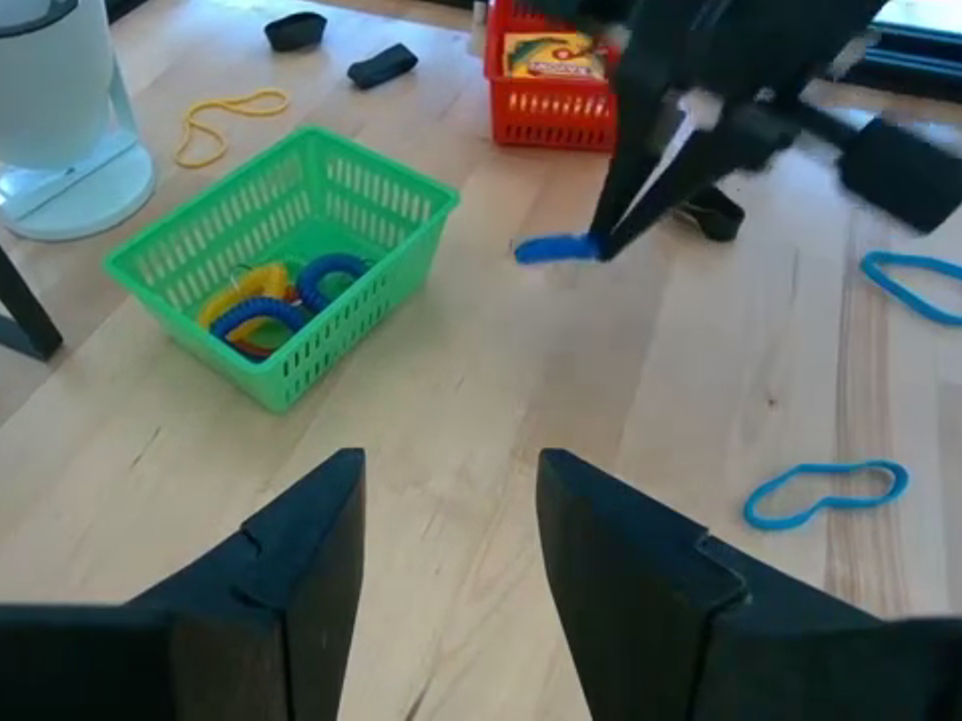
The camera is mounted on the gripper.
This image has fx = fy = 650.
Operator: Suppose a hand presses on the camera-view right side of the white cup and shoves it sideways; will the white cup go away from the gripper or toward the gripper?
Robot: away from the gripper
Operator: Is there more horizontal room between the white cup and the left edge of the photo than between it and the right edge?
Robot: no
